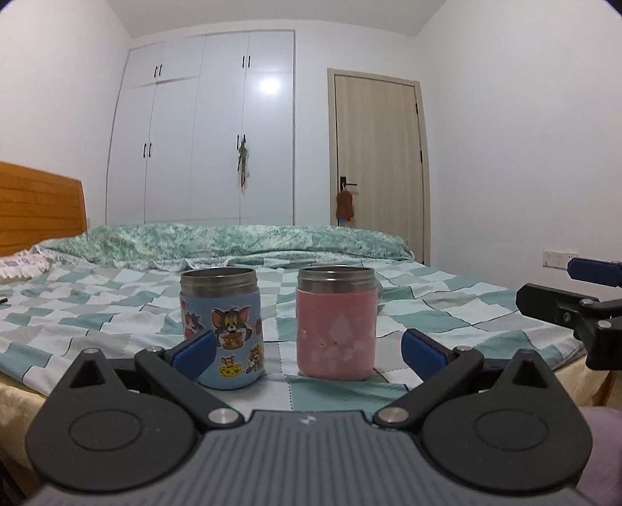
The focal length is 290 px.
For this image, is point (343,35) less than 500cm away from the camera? yes
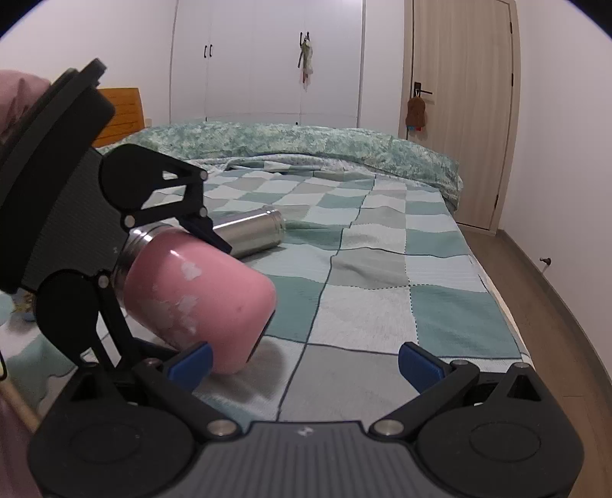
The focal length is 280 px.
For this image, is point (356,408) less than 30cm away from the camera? yes
